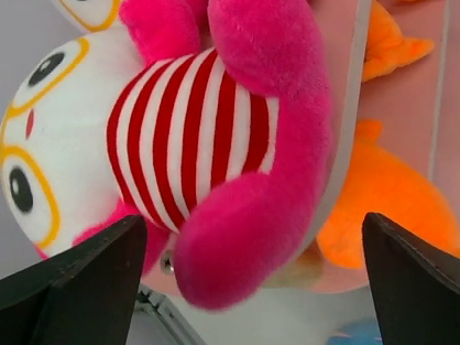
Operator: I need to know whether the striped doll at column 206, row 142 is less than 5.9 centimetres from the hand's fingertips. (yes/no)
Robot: Yes
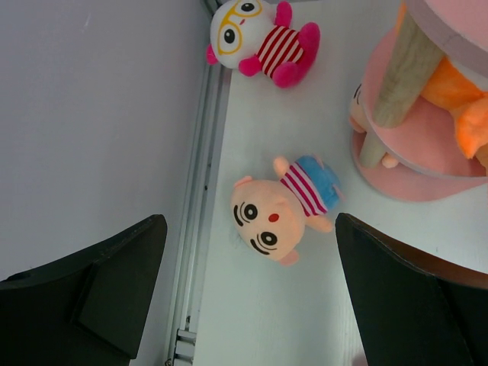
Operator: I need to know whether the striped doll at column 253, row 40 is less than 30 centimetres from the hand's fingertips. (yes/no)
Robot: No
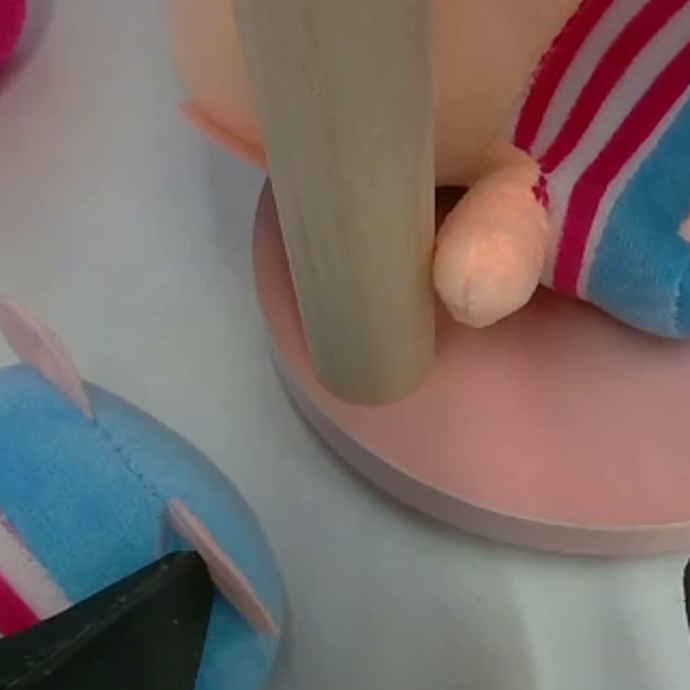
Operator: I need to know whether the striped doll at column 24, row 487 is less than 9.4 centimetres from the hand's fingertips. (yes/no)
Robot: Yes
